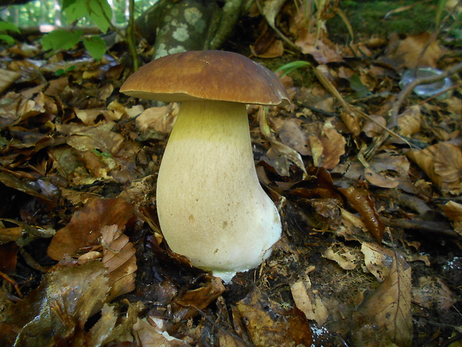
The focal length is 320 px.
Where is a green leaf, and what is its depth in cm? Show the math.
Pixel: (61, 39)
Edge pixels: (42, 43), (83, 33)
Span in the image = √((83 - 42)² + (43 - 33)²) = 42 px
Actual span ≈ 4.9 cm
Depth = focal length · actual span / span in the image = 320 · 4.9 / 42 = 37.3 cm
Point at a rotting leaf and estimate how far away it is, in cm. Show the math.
Pixel: (89, 226)
Edge pixels: (48, 254), (126, 201)
Span in the image = √((126 - 48)² + (254 - 201)²) = 94 px
Actual span ≈ 6.6 cm
Depth = focal length · actual span / span in the image = 320 · 6.6 / 94 = 22.5 cm
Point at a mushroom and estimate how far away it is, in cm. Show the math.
Pixel: (211, 158)
Edge pixels: (198, 51), (227, 281)
Span in the image = √((227 - 198)² + (281 - 51)²) = 232 px
Actual span ≈ 15.7 cm
Depth = focal length · actual span / span in the image = 320 · 15.7 / 232 = 21.7 cm
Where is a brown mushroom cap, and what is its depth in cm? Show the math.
Pixel: (206, 79)
Edge pixels: (129, 77), (282, 85)
Span in the image = √((282 - 129)² + (85 - 77)²) = 153 px
Actual span ≈ 8.8 cm
Depth = focal length · actual span / span in the image = 320 · 8.8 / 153 = 18.4 cm
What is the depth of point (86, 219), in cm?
22.1
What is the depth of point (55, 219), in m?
0.24
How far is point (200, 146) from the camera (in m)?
0.21
